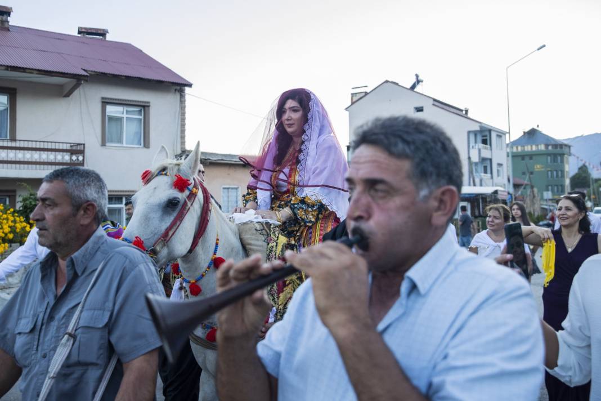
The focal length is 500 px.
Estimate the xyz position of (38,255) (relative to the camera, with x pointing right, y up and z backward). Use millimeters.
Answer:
(-2999, -628, -5777)

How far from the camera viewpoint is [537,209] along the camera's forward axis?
40375 millimetres

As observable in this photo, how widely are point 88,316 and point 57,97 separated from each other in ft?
63.5

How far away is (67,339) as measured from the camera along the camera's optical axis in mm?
2549

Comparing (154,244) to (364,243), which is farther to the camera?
(154,244)

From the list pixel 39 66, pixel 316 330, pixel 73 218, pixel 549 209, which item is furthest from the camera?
pixel 549 209

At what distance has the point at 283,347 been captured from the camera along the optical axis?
6.13ft

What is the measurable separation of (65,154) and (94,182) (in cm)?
1813

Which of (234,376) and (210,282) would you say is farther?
(210,282)

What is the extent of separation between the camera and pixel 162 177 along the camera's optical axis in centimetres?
399

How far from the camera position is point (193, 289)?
3994 mm

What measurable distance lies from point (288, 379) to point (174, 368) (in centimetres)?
295

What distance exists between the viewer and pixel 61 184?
290 centimetres

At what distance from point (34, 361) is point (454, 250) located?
2264 millimetres

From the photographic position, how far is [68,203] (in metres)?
2.87

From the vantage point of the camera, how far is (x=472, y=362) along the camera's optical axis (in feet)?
4.49

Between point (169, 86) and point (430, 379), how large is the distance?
2194cm

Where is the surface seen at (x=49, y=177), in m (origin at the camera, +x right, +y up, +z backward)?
(-1.45, 0.13, -2.92)

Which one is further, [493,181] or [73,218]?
[493,181]

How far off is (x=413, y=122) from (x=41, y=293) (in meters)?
2.28

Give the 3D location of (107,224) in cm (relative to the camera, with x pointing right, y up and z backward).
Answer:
(-183, -23, -477)

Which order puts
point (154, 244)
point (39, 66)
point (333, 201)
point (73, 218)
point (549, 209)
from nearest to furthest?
1. point (73, 218)
2. point (154, 244)
3. point (333, 201)
4. point (39, 66)
5. point (549, 209)

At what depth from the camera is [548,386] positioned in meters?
4.61
